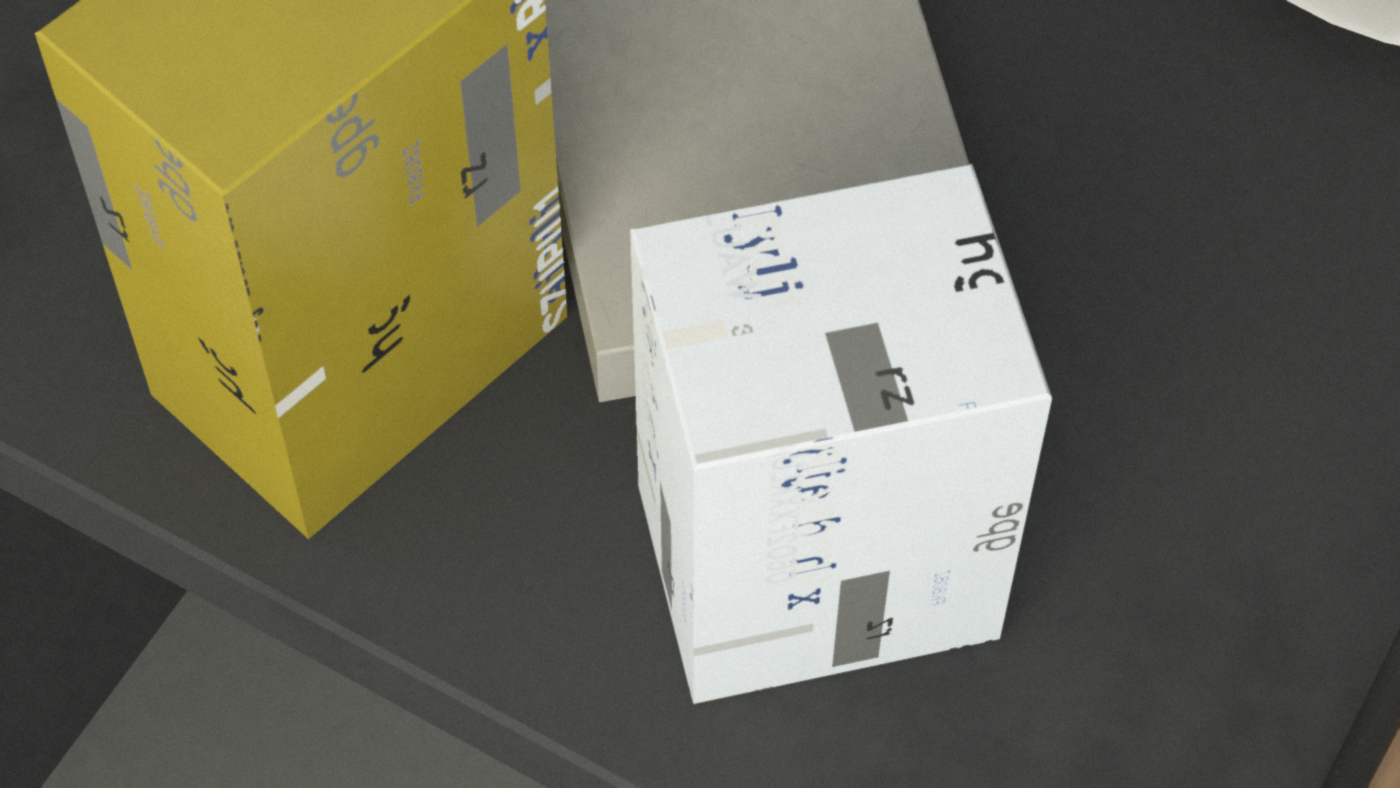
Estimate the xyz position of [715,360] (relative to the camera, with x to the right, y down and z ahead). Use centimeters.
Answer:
(0.3, -0.7, 61.4)

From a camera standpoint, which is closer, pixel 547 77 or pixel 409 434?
pixel 547 77

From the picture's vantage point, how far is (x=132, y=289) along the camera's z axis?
0.694m

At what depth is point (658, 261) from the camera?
24.68 inches

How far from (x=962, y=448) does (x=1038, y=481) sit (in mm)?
120

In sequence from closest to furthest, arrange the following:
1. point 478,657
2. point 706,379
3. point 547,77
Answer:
point 706,379
point 547,77
point 478,657

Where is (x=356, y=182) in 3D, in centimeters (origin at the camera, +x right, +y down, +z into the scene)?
(-7.6, -4.7, 63.2)

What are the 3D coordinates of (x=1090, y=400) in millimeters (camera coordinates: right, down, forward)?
(102, 2, 749)

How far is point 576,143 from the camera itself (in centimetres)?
76.0

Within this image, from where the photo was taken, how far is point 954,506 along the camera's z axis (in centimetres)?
64.4

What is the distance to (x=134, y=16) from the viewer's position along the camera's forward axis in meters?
0.617

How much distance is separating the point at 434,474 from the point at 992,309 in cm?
18.1

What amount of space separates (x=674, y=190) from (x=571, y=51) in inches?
2.11

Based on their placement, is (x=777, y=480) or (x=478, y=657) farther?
(x=478, y=657)

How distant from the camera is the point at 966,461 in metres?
0.627

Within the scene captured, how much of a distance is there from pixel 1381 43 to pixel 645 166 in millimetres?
217

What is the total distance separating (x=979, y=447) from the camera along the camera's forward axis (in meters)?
0.622

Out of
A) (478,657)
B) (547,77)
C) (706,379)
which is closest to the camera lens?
(706,379)

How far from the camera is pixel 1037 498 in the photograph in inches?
28.92

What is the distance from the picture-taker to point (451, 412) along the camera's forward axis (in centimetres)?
74.4

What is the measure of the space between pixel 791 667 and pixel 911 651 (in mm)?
31

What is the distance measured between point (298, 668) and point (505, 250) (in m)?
0.762
